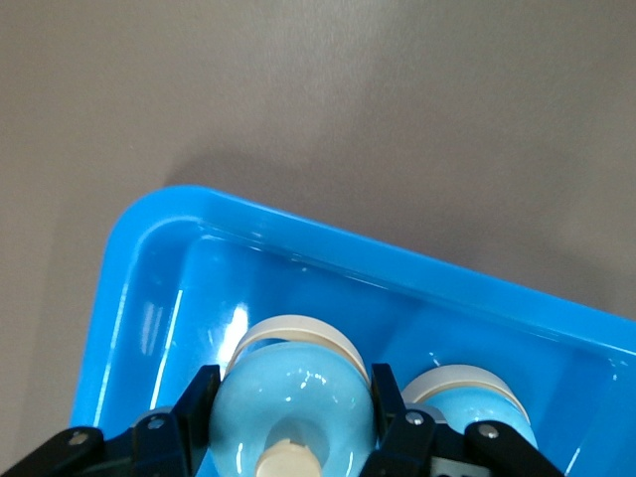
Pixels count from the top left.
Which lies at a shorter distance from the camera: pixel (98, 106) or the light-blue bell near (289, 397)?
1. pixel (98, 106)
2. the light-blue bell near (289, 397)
2.
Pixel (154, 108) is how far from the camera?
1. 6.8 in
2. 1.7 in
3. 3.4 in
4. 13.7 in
1.
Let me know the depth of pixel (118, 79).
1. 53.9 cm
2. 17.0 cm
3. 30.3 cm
2.
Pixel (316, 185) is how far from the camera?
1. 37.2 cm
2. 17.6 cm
2.
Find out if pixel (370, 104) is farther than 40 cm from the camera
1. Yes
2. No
2.
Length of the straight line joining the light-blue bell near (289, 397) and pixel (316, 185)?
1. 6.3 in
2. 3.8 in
2.
